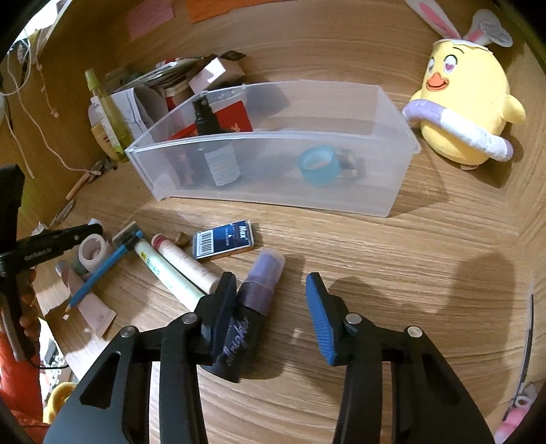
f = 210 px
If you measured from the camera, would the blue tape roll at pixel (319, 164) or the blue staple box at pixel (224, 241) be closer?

blue tape roll

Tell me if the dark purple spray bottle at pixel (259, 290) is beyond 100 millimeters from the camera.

Yes.

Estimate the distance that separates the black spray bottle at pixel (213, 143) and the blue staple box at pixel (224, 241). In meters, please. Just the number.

0.078

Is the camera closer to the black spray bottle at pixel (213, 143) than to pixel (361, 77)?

Yes.

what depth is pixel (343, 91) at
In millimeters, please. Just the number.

213

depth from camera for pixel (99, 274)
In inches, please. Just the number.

6.0

